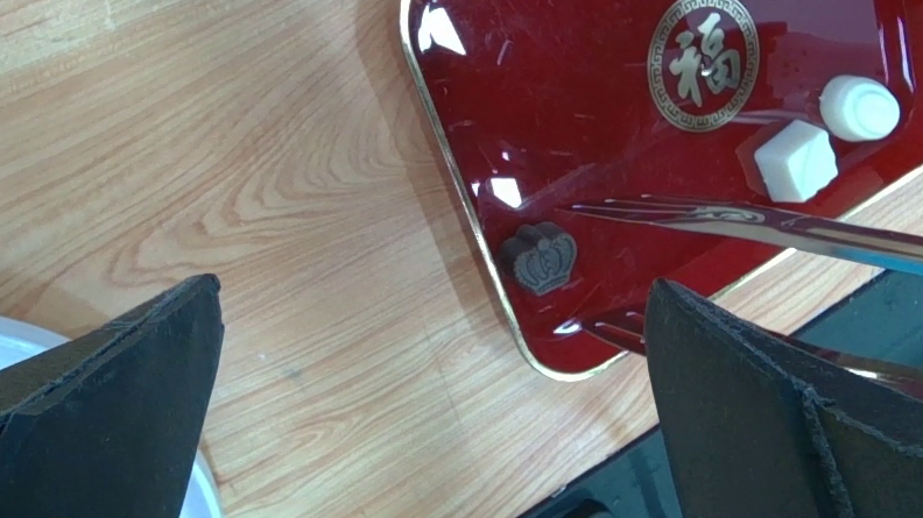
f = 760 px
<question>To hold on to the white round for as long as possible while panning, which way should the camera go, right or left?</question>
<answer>right</answer>
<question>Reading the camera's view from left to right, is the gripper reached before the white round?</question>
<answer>yes</answer>
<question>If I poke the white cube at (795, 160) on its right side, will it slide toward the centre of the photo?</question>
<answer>yes</answer>
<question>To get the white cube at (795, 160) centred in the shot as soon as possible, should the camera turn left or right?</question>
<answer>right</answer>
